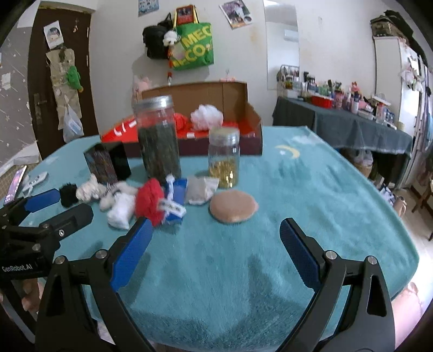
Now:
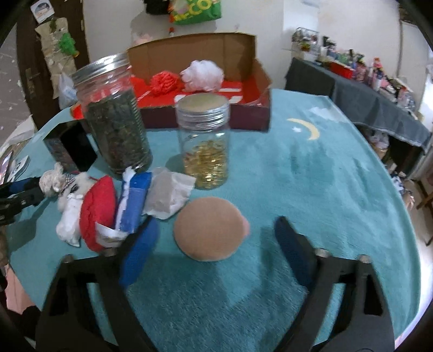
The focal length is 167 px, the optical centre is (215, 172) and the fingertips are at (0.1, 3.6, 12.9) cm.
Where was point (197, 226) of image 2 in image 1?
[226, 203]
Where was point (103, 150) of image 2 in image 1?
[151, 161]
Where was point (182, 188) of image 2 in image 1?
[211, 186]
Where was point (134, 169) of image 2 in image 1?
[174, 176]
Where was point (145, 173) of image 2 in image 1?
[181, 179]
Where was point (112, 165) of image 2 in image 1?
[154, 174]
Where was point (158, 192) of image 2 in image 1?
[195, 188]
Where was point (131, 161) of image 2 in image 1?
[170, 171]
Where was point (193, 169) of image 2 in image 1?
[216, 175]
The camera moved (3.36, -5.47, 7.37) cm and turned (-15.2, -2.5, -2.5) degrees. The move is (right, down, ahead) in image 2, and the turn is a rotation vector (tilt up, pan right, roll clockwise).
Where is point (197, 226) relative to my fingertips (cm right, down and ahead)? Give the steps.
In image 1: (226, 203)
Lens distortion: small
Corrected for the turn = (226, 203) rotated by (15.2, 2.5, 2.5) degrees = (233, 159)
Disparity in y = 159 - 226 = -67 px
Pixels from centre = 159 - 172 = -13 px
Depth = (focal length * move down - pixels from centre * move ahead) / disparity = (167 * (-5.47) - (-13) * 7.37) / (-67) = (-913.49 - (-95.81)) / (-67) = -817.68 / (-67) = 12.2 cm
Right of the camera ≈ -1.4 cm
Down from the camera ≈ 4.1 cm
From the fingertips = (right, down, depth) - fingertips = (-1.4, 4.1, 12.2) - (0.1, 3.6, 12.9) = (-1.5, 0.5, -0.7) cm
Between the fingers? yes
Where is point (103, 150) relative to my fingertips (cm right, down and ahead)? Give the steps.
In image 1: (151, 161)
Lens distortion: too large to triangulate
Depth ≈ 13.9 cm
Right of the camera ≈ -11.1 cm
Down from the camera ≈ -2.2 cm
From the fingertips = (right, down, depth) - fingertips = (-11.1, -2.2, 13.9) - (0.1, 3.6, 12.9) = (-11.2, -5.8, 1.0) cm
Between the fingers? no
